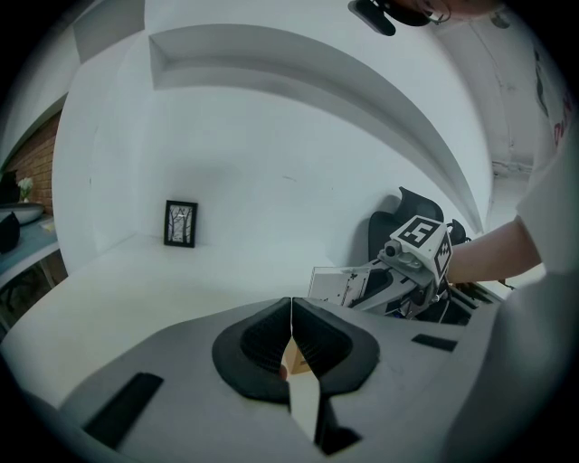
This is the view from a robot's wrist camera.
* **the white printed card @ x=337, y=285 distance from lens:** 6.0 inches
* **the spot at pixel x=204, y=233 distance from lens:** 17.2 inches
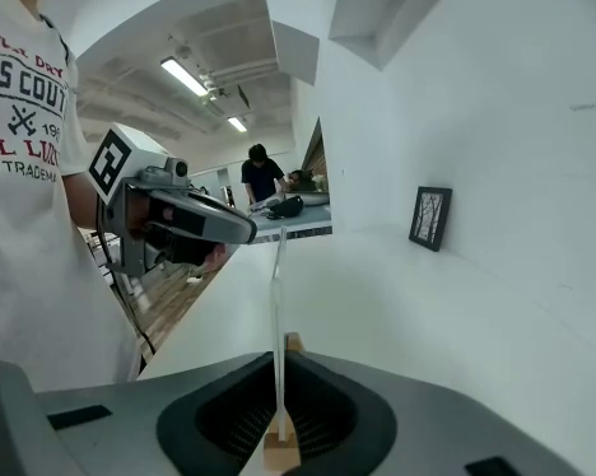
* **the spot at pixel x=312, y=88 distance from lens:** 48.8 inches
* **the spot at pixel x=331, y=276 distance from lens:** 15.8 inches
